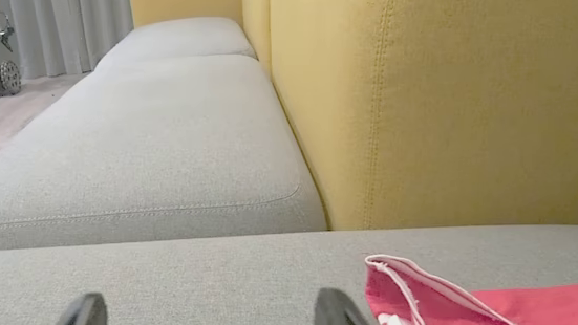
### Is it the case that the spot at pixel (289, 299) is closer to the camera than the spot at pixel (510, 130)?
Yes.

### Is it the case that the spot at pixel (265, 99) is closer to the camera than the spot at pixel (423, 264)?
No.

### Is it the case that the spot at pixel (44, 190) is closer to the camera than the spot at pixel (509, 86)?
No.

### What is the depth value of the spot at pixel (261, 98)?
1131 mm.

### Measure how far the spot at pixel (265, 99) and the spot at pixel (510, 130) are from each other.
614 mm.

